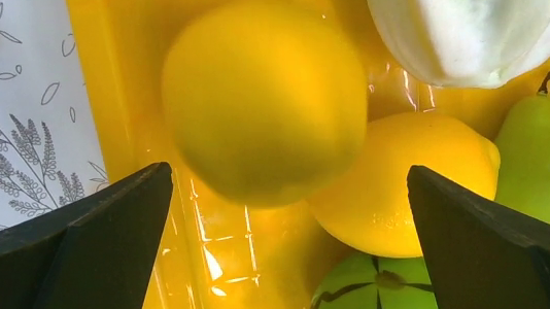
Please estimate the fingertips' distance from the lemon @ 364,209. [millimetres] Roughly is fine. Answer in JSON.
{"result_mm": 41}

